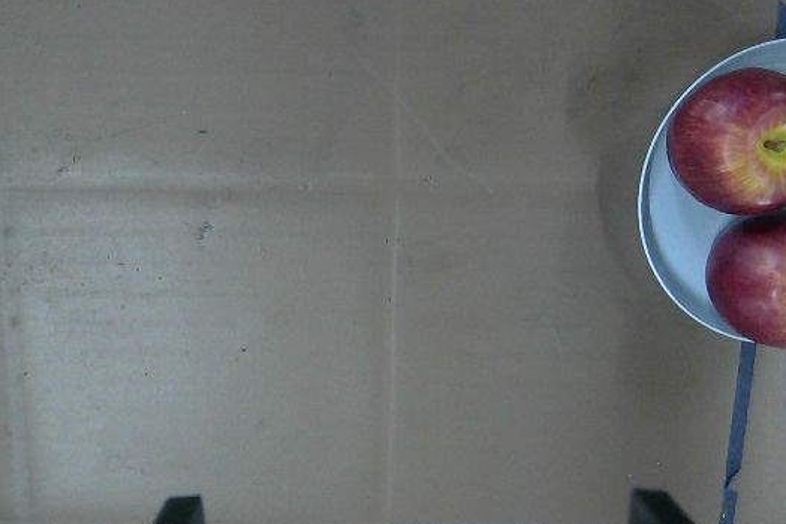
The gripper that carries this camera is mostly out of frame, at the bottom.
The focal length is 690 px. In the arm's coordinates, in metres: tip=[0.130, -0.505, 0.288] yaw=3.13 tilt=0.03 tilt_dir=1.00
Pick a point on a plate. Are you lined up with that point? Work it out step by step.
Plate: at (681, 228)
Spot straight below the gripper: (389, 297)
Gap right in the picture ≈ 0.182 m
Gap up in the picture ≈ 0.042 m
Picture right, in the arm's axes = (cos(yaw), sin(yaw)) = (cos(3.13), sin(3.13)) = (-1.000, 0.012)
Picture up, in the arm's axes = (-sin(yaw), cos(yaw)) = (-0.012, -1.000)
Move = gap right · picture right + gap up · picture up = 0.182 · (-1.000, 0.012) + 0.042 · (-0.012, -1.000) = (-0.183, -0.040) m
Goal = tip + move = (0.130, -0.505) + (-0.183, -0.040) = (-0.053, -0.545) m
Distance to move = √((-0.183)² + (-0.040)²) = 0.187 m
Lined up (within 0.02 m)? 0.187 ≥ 0.02, so no
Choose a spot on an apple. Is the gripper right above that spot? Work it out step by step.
Apple: at (752, 135)
Spot straight below the gripper: (389, 297)
Gap right in the picture ≈ 0.187 m
Gap up in the picture ≈ 0.095 m
Picture right, in the arm's axes = (cos(yaw), sin(yaw)) = (cos(3.13), sin(3.13)) = (-1.000, 0.012)
Picture up, in the arm's axes = (-sin(yaw), cos(yaw)) = (-0.012, -1.000)
Move = gap right · picture right + gap up · picture up = 0.187 · (-1.000, 0.012) + 0.095 · (-0.012, -1.000) = (-0.188, -0.093) m
Goal = tip + move = (0.130, -0.505) + (-0.188, -0.093) = (-0.058, -0.598) m
Distance to move = √((-0.188)² + (-0.093)²) = 0.210 m
Lined up (within 0.02 m)? 0.210 ≥ 0.02, so no
